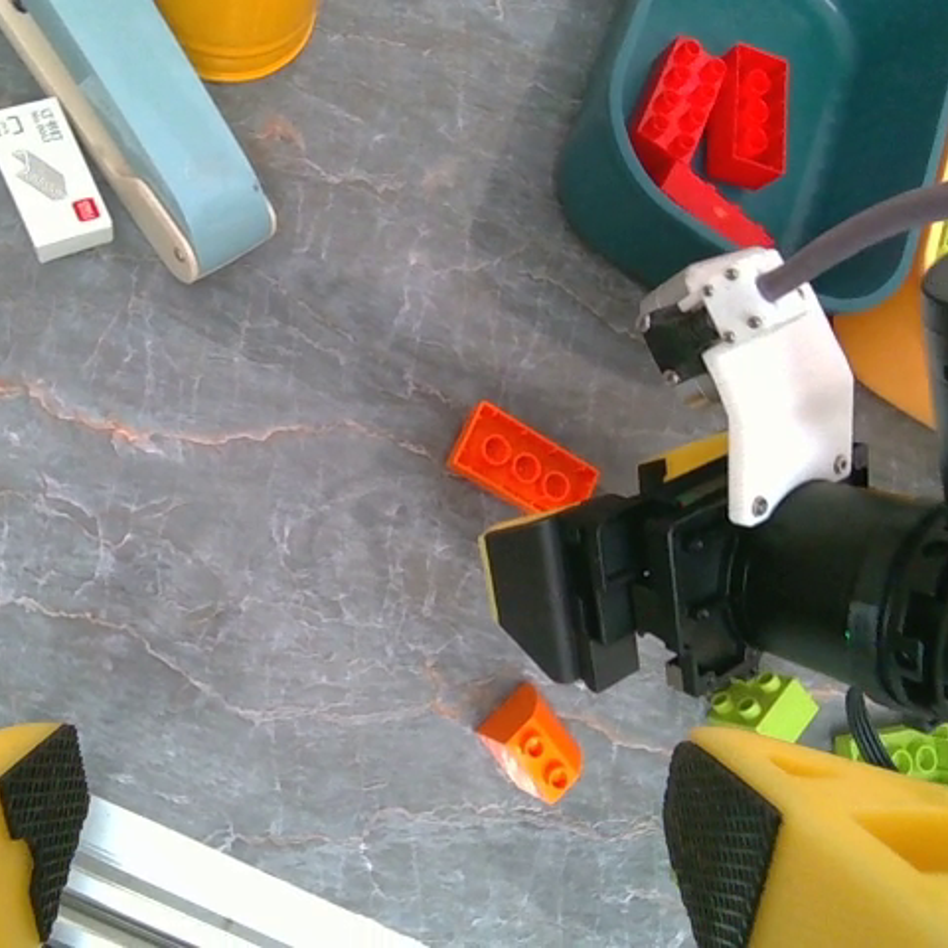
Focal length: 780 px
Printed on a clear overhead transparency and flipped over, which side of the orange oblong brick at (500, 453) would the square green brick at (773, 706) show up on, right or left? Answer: left
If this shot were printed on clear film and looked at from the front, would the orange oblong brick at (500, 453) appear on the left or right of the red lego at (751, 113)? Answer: left
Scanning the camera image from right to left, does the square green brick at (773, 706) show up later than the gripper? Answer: no
